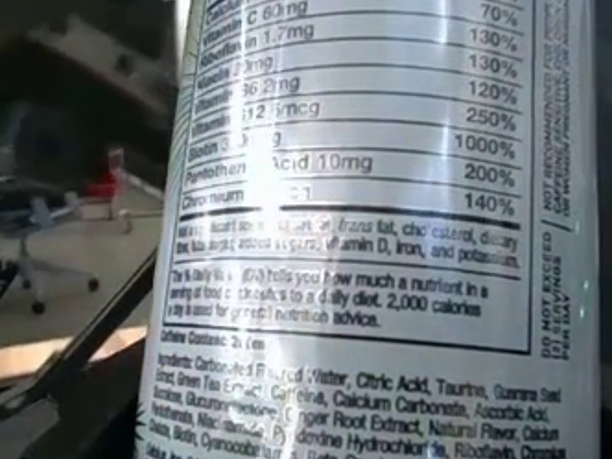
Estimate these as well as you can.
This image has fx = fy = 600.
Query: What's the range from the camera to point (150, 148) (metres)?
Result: 0.166
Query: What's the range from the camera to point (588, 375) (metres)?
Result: 0.062
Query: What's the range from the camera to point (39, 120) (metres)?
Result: 0.147
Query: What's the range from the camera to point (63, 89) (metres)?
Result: 0.147
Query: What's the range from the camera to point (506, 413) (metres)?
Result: 0.054
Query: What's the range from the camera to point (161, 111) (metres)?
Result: 0.162
